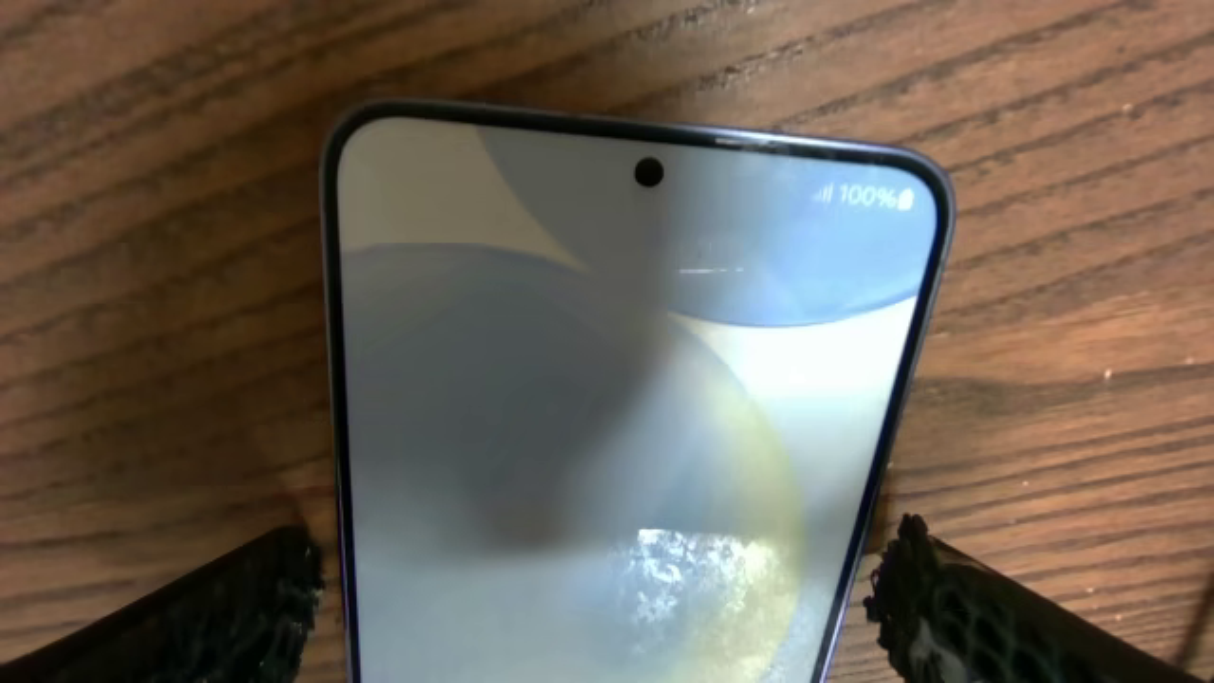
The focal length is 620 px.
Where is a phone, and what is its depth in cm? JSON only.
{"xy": [630, 293], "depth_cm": 8.5}
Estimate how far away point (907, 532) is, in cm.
9.6
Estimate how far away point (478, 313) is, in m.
0.09
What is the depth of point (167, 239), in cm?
8.0
